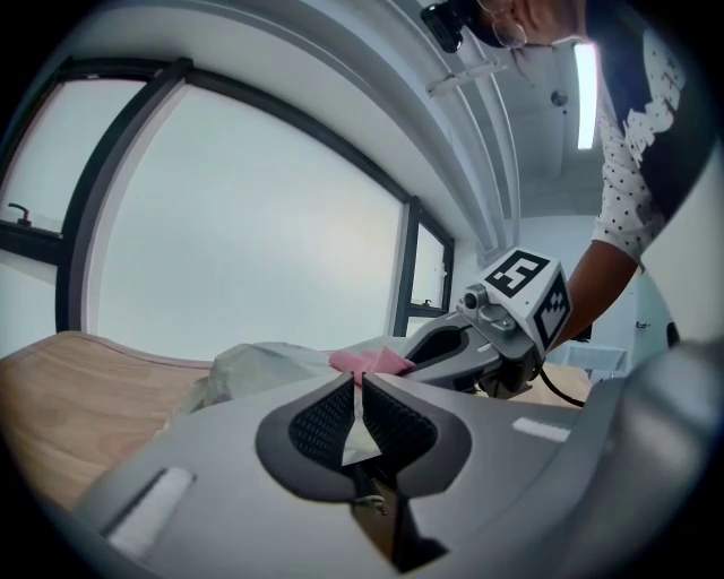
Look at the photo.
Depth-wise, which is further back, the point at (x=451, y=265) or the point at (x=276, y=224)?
The point at (x=451, y=265) is the farther one.
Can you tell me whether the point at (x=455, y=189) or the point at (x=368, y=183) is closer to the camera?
The point at (x=368, y=183) is nearer the lens.
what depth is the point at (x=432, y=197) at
I'd estimate 46.3 in.
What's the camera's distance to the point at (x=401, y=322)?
It's 46.3 in away.
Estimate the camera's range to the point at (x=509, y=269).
It's roughly 5.5 in from the lens.
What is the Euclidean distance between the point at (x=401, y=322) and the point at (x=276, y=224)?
roughly 38.2 in
